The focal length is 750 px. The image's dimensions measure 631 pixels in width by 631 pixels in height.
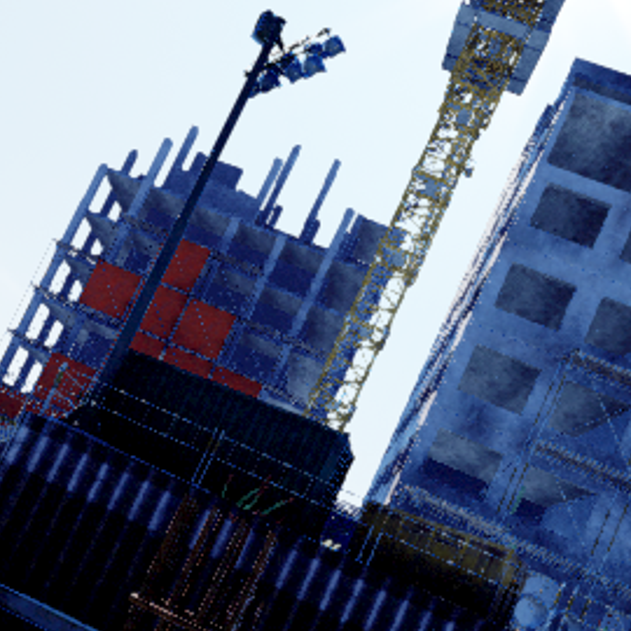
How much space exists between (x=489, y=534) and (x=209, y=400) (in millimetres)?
17174

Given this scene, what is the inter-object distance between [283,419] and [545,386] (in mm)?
18838

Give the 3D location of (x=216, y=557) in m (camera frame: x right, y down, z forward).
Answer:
(-2.08, 5.10, 15.00)

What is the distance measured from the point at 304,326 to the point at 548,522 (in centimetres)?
3017

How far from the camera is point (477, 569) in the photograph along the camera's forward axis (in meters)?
16.3

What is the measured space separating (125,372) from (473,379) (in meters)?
24.4

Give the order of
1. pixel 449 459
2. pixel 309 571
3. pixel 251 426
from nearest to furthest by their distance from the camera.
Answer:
1. pixel 309 571
2. pixel 251 426
3. pixel 449 459

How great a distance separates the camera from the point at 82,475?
51.0 feet

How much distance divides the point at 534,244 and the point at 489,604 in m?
22.2

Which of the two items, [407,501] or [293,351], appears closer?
[407,501]

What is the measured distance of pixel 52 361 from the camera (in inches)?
2181

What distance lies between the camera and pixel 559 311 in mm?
38393

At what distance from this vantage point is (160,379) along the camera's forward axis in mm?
18086

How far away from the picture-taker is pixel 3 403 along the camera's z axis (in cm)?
5410

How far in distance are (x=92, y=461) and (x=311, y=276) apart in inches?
1967

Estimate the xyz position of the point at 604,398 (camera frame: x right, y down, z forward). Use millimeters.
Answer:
(12460, 3975, 34691)

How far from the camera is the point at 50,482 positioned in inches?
606

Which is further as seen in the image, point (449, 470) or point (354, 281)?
point (354, 281)

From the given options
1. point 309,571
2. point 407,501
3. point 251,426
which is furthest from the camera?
point 407,501

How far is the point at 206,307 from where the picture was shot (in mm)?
57367

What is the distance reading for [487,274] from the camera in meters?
36.9

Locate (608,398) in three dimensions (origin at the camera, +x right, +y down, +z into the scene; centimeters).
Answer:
(1214, 381, 3328)
